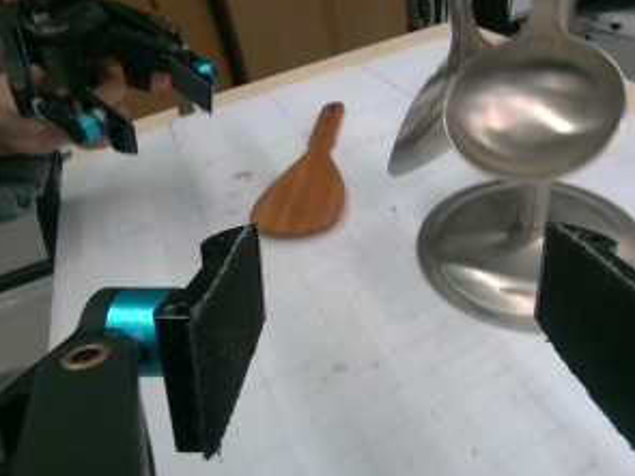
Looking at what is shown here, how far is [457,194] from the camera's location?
0.356m

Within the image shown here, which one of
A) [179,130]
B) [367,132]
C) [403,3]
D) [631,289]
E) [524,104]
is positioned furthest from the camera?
[403,3]

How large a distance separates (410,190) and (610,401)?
30.9cm

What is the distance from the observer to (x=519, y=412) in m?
0.222

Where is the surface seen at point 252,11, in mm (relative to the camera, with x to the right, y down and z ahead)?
(-227, -807, 1687)

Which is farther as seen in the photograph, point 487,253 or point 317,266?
point 317,266

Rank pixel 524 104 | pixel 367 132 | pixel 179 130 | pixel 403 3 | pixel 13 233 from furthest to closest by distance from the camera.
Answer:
pixel 403 3 → pixel 13 233 → pixel 179 130 → pixel 367 132 → pixel 524 104

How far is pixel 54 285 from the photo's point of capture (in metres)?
0.374

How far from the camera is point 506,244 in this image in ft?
0.957

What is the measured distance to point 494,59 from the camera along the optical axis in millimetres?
239

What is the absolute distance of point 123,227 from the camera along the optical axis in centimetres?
41.7

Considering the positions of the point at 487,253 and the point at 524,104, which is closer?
the point at 524,104

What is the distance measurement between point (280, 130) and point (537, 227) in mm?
299

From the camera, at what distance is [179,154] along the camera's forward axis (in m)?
0.506

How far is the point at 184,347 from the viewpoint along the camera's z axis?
0.069m

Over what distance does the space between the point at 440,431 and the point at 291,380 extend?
85mm

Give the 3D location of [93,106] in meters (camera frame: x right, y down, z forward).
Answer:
(-0.131, -0.077, 0.284)

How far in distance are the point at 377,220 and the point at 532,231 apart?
0.372ft

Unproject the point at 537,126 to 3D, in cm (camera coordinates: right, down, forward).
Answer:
(11.5, -5.8, 23.5)

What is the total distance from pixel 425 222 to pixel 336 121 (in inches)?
7.34

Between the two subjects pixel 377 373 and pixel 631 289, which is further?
pixel 377 373

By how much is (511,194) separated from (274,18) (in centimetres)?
163.2

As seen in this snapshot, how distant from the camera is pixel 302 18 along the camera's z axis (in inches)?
69.87
